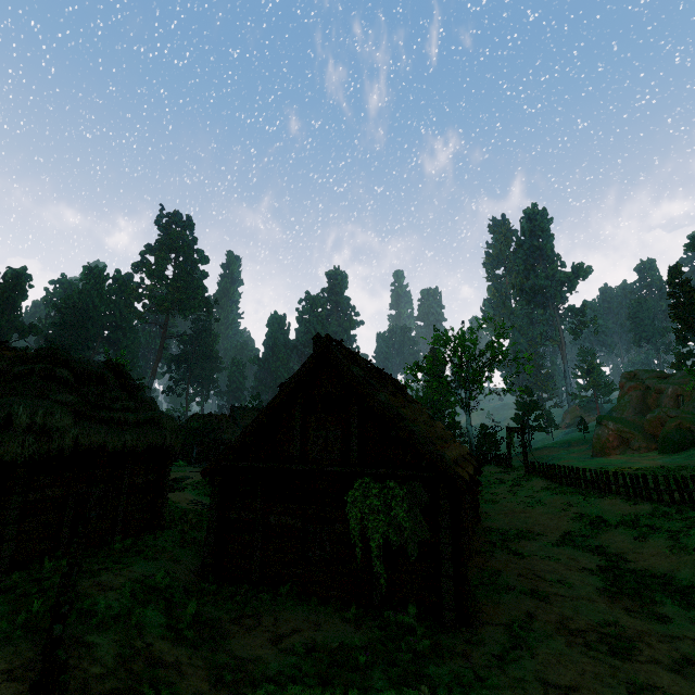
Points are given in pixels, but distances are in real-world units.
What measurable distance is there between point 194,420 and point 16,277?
5338 cm

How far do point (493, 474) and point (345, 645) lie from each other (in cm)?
2547

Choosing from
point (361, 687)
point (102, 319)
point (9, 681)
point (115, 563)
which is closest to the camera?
point (9, 681)

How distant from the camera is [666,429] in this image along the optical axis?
3747 centimetres

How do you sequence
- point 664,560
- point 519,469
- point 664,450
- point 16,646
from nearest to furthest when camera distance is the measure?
point 16,646, point 664,560, point 519,469, point 664,450

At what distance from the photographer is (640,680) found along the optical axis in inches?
272

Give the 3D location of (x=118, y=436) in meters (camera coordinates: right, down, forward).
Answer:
(-7.65, 2.96, 11.63)

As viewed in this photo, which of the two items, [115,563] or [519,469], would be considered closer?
[115,563]

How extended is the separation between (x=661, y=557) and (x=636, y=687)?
29.1 feet

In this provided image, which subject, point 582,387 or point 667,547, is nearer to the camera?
point 667,547

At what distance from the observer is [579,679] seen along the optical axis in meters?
6.90

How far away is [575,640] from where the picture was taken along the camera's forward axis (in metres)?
8.25

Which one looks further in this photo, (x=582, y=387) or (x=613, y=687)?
(x=582, y=387)

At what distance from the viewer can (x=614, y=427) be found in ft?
142

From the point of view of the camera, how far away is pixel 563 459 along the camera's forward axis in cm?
4350

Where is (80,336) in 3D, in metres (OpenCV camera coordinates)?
(-51.11, -2.19, 66.62)

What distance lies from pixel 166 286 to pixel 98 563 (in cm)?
7911

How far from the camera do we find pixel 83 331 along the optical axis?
66.9 metres

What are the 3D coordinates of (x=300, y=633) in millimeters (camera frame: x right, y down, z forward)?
(-1133, 6864, 8336)

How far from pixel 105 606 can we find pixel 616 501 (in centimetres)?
2195

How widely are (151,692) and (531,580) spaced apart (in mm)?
11511

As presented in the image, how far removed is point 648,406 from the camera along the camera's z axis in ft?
166

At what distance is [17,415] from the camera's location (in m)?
9.20
